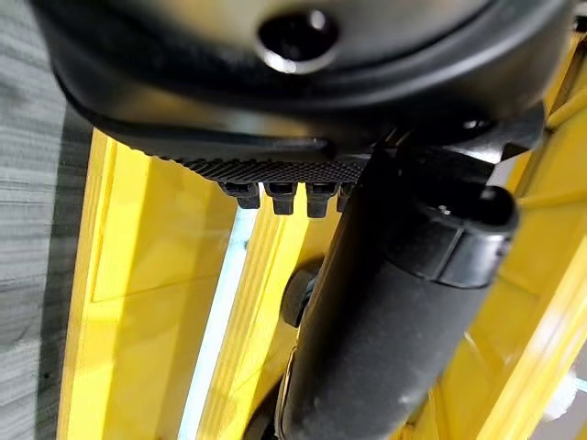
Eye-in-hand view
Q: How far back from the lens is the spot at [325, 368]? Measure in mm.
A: Looks like 74mm.
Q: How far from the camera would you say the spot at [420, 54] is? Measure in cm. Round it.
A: That's 4cm.
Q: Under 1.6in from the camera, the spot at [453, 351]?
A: No.
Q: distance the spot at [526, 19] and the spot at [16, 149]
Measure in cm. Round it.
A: ~84cm
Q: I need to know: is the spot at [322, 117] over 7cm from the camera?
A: No.
